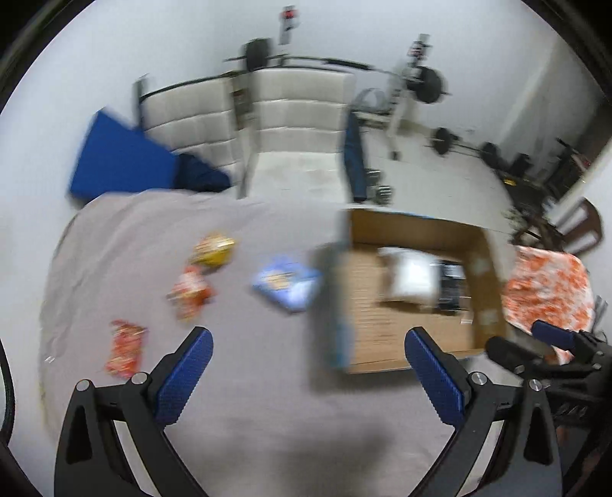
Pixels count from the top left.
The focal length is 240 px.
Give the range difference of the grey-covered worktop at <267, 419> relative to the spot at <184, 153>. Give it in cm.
-52.0 centimetres
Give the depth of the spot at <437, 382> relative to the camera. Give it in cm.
7.5 centimetres
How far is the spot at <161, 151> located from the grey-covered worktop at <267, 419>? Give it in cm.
91.7 centimetres
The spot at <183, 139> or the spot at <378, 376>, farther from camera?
the spot at <183, 139>
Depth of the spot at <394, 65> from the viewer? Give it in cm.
130.8 centimetres
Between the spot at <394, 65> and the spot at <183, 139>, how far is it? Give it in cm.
168.7 centimetres
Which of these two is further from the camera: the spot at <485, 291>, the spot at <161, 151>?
the spot at <161, 151>
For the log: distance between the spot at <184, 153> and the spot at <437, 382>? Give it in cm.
106.7 centimetres
